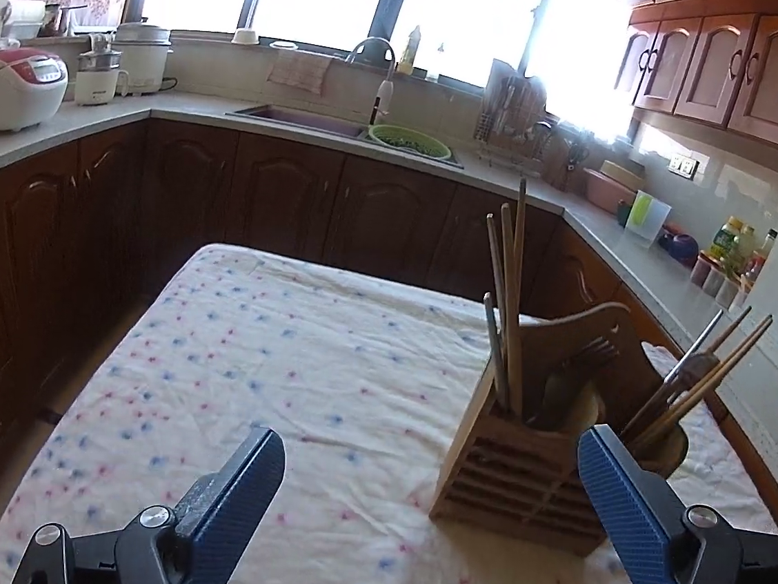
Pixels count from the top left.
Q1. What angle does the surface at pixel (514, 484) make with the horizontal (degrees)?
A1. 89

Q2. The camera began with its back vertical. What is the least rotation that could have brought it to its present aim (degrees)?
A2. 28

